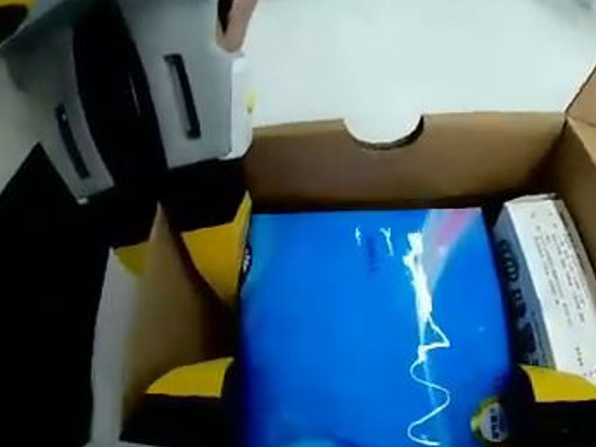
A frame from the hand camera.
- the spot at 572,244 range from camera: 11 cm
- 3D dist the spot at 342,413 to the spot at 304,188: 8 cm
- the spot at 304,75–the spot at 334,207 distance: 20 cm
